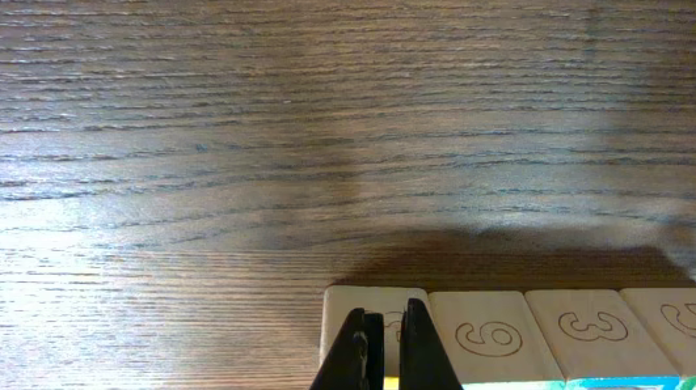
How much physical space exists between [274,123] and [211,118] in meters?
0.014

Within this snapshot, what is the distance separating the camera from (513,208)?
112 mm

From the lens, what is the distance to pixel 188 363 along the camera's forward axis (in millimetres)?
142

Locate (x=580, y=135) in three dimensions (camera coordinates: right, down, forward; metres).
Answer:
(0.058, -0.015, 0.101)

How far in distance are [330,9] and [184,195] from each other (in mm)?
58

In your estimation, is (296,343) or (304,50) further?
(296,343)

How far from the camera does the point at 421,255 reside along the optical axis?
0.120m

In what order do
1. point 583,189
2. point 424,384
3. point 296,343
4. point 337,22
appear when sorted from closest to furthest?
point 424,384 → point 337,22 → point 583,189 → point 296,343

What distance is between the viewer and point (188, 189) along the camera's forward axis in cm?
10.8

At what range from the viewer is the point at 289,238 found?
0.381ft

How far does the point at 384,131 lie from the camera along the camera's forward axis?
10.0 centimetres

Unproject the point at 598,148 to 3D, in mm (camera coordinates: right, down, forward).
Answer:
(63, -12, 103)

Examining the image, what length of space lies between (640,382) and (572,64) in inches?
3.14

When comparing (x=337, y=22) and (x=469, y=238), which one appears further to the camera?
(x=469, y=238)

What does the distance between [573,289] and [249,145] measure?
0.104 metres

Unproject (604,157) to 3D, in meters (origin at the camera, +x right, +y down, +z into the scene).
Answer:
(0.066, -0.010, 0.104)

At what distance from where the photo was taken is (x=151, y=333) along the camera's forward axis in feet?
0.441

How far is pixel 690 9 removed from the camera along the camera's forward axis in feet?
0.281

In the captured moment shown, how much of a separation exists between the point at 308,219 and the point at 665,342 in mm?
101

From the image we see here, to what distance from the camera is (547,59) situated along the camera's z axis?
0.092m

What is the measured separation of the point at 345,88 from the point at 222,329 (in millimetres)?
85

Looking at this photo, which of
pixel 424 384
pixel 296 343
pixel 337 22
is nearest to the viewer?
pixel 424 384

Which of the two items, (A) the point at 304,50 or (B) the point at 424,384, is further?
(A) the point at 304,50
